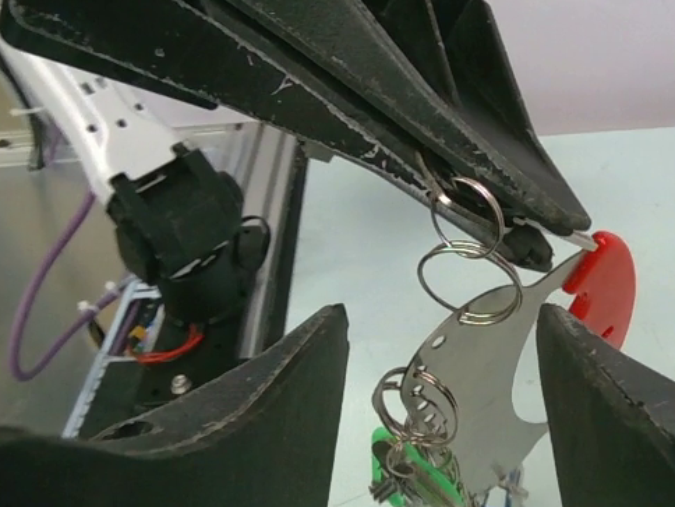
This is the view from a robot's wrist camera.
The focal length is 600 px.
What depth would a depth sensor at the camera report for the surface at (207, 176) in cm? About 45.7 cm
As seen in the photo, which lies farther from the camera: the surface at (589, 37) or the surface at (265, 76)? The surface at (589, 37)
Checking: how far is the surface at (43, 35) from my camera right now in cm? About 14.1 cm
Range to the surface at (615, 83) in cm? About 69.6 cm
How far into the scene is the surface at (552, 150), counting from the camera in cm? About 65.6 cm
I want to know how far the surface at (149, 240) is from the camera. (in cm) About 44.0 cm
